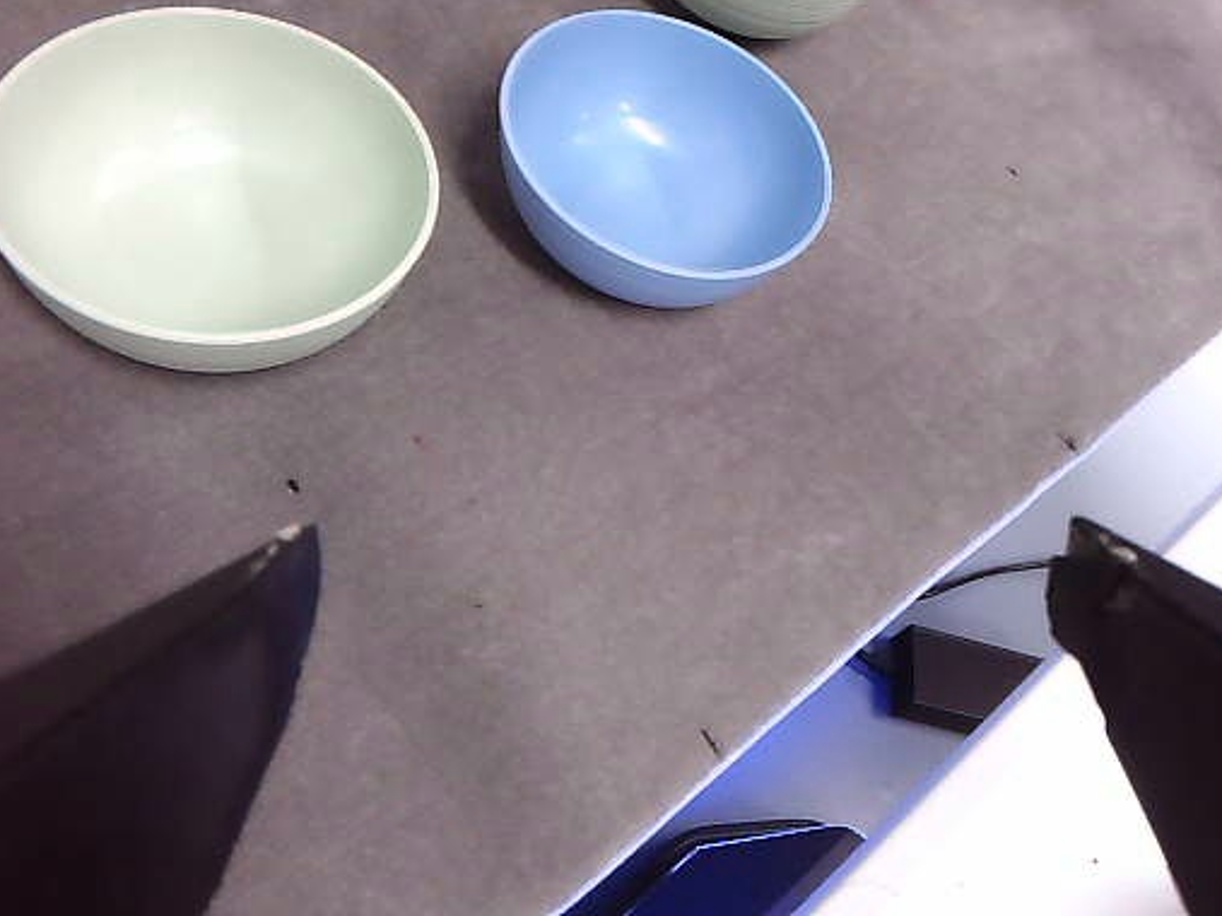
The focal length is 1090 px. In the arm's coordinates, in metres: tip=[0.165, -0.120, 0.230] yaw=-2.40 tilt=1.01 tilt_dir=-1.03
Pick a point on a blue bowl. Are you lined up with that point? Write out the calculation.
Blue bowl: pixel (666, 167)
Where the gripper would land if lowered straight down: (451, 892)
Gap right in the picture ~ 0.057 m
Gap up in the picture ~ 0.290 m
Picture right, in the arm's axes = (cos(yaw), sin(yaw)) = (cos(-2.40), sin(-2.40)) = (-0.737, -0.675)
Picture up, in the arm's axes = (-sin(yaw), cos(yaw)) = (0.675, -0.737)
Move = gap right * picture right + gap up * picture up = 0.057 * (-0.737, -0.675) + 0.290 * (0.675, -0.737) = (0.154, -0.252) m
Goal = tip + move = (0.165, -0.120) + (0.154, -0.252) = (0.319, -0.372) m
Length of the move = sqrt(0.154**2 + (-0.252)**2) = 0.295 m
Lined up (within 0.02 m)? 0.295 >= 0.02, so no
